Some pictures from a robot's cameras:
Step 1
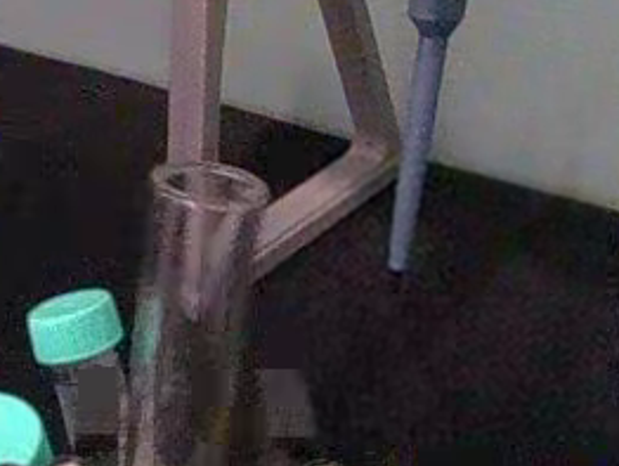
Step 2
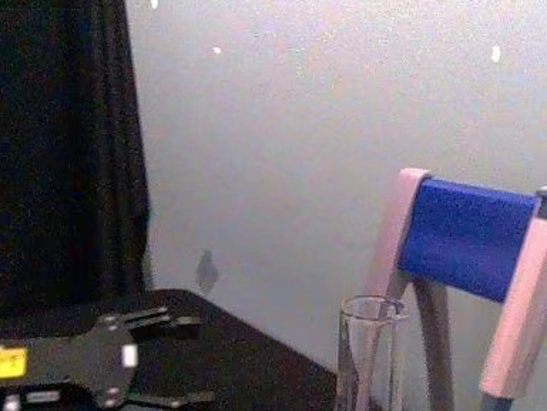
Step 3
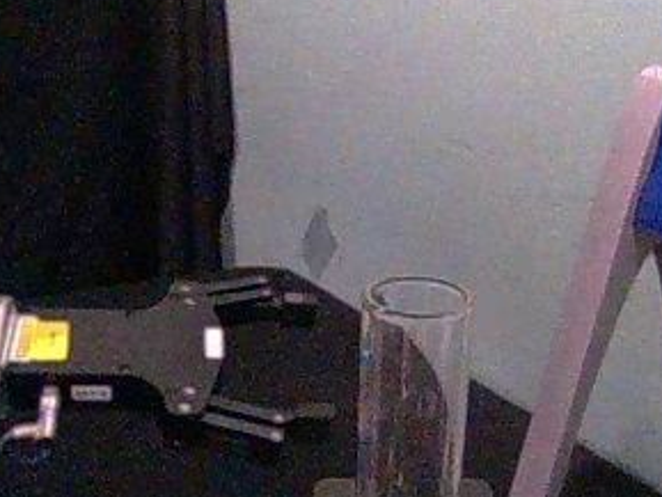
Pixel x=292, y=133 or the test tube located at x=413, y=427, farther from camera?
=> pixel x=292, y=133
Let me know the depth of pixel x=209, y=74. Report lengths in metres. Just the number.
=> 1.028
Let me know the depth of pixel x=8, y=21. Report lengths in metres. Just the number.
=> 0.940
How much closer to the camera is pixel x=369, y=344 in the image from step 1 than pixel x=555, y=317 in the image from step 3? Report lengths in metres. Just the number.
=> 0.240
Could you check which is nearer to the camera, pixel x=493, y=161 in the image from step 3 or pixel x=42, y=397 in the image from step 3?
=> pixel x=42, y=397 in the image from step 3
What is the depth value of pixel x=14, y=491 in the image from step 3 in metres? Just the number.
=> 0.556
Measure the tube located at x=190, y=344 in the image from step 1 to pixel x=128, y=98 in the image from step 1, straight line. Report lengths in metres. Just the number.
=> 0.525
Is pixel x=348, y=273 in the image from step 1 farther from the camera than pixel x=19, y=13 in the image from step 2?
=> No.
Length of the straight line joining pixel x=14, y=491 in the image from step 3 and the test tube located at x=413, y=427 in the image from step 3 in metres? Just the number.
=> 0.480
